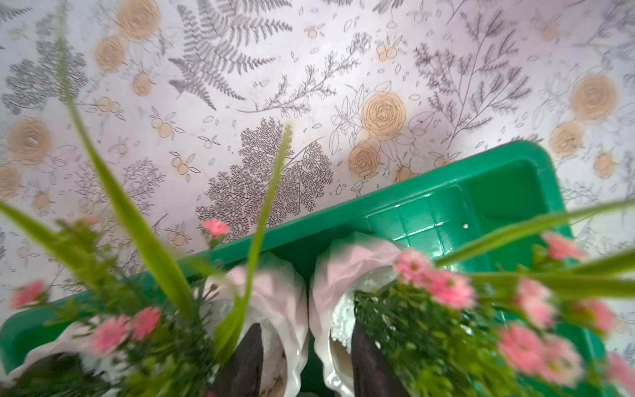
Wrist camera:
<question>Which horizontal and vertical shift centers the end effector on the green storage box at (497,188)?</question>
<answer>Right: 0.132m and up: 0.028m.</answer>
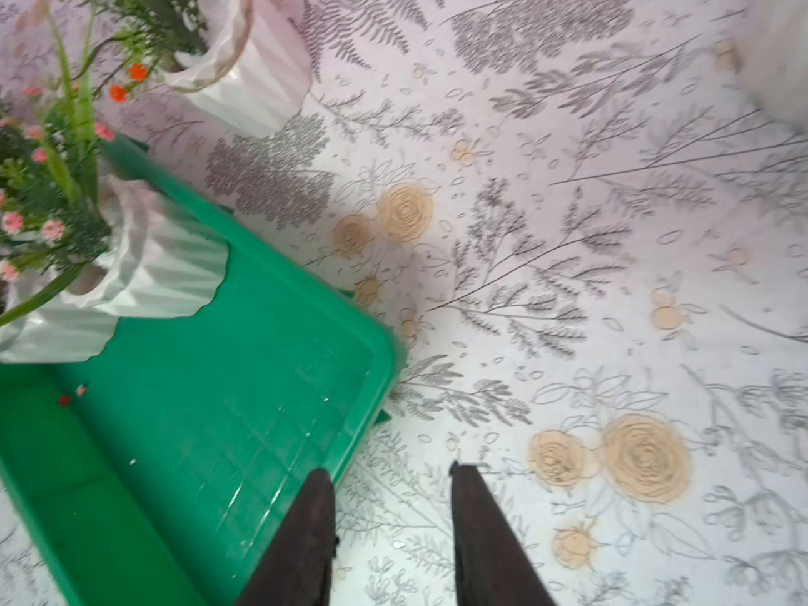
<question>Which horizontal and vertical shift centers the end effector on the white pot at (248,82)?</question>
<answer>Left: 0.098m and up: 0.059m.</answer>
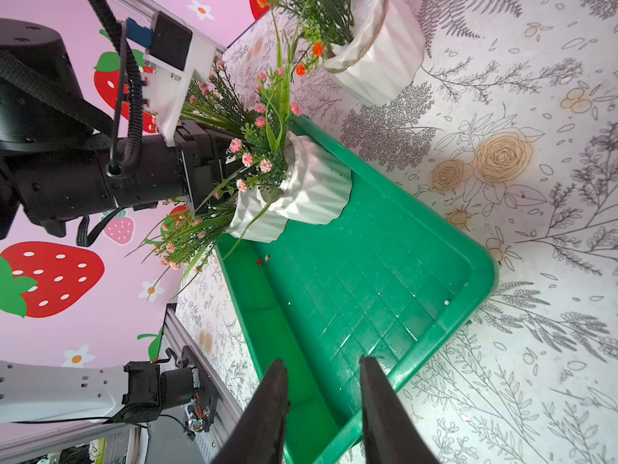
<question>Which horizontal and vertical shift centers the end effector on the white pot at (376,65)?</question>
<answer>Right: 0.050m and up: 0.106m.</answer>
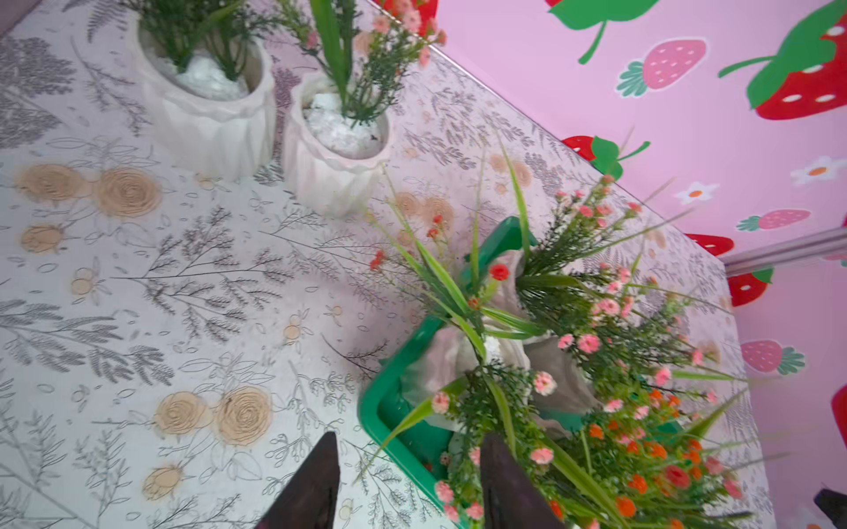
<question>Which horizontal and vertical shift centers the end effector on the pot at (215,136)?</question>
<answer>Left: 0.139m and up: 0.075m.</answer>
